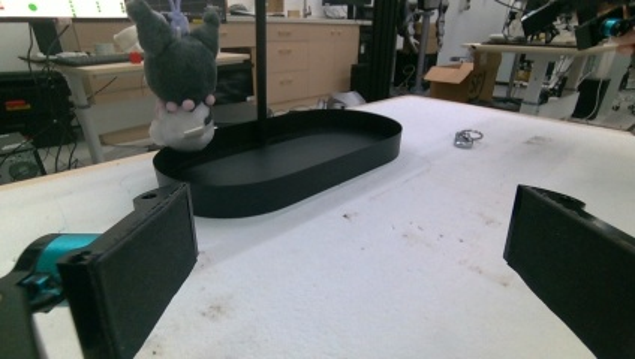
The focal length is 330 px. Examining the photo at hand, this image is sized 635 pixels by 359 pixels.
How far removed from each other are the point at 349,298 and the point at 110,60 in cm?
150.6

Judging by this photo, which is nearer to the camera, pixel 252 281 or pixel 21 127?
pixel 252 281

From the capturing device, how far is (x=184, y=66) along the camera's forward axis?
28.5cm

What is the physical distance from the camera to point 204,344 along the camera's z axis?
0.504 ft

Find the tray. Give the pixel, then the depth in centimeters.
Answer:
(300, 186), 27.6 centimeters

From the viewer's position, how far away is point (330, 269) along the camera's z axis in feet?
0.67

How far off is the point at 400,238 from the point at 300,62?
10.304 feet

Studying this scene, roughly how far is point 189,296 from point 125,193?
0.17 metres

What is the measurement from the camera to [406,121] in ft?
1.75

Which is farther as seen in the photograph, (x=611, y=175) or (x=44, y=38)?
(x=44, y=38)

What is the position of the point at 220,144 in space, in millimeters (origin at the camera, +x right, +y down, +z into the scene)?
(-110, -39, 375)

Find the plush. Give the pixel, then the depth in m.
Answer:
(178, 77), 0.287 m

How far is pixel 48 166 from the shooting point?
1.85 meters

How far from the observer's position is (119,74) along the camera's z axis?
1.21m

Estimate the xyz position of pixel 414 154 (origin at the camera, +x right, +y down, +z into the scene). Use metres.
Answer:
(0.118, -0.029, 0.392)

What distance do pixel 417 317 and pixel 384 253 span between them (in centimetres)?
5.5

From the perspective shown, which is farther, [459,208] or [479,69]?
[479,69]

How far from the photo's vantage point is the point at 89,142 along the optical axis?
1.56 m

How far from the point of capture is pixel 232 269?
0.20m

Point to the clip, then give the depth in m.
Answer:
(468, 138), 0.436 m
